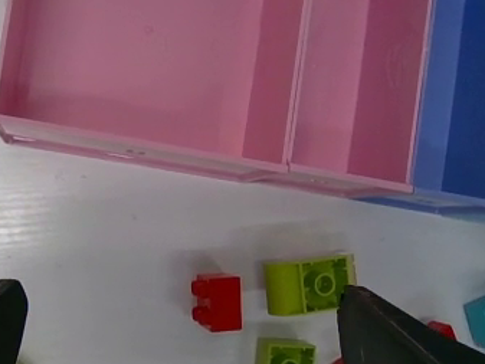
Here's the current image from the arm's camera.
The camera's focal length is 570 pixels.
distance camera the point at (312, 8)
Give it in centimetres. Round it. Around 39 cm.
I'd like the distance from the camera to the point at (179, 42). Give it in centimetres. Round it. Around 36 cm.
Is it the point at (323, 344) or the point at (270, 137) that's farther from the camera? The point at (323, 344).
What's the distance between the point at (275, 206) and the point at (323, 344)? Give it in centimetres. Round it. Around 10 cm.
